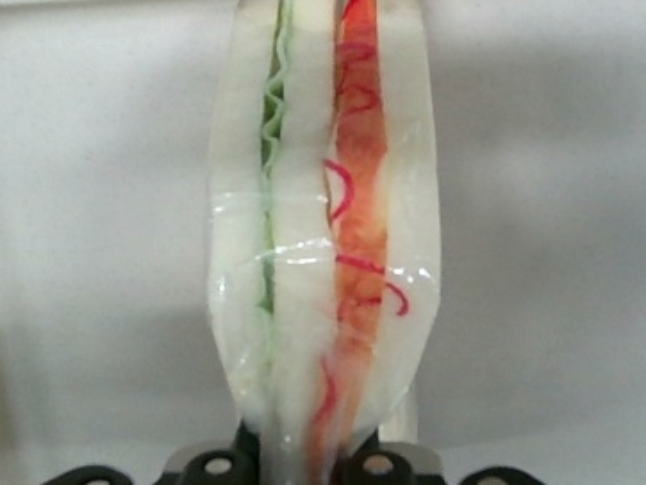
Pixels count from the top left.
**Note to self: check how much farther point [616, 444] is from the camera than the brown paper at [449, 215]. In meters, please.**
Not in view

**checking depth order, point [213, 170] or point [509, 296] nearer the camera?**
Point [213, 170]

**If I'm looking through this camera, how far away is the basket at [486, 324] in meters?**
Not visible

